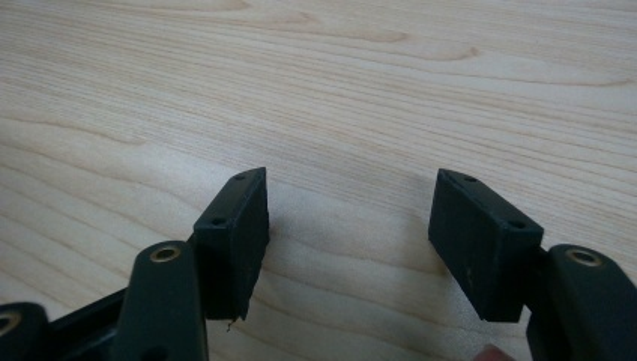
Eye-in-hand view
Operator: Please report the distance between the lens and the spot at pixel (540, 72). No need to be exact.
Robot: Roughly 0.14 metres.
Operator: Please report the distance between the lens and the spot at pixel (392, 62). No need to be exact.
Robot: Roughly 0.15 metres.
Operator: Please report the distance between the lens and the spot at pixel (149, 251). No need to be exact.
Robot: Roughly 0.06 metres.
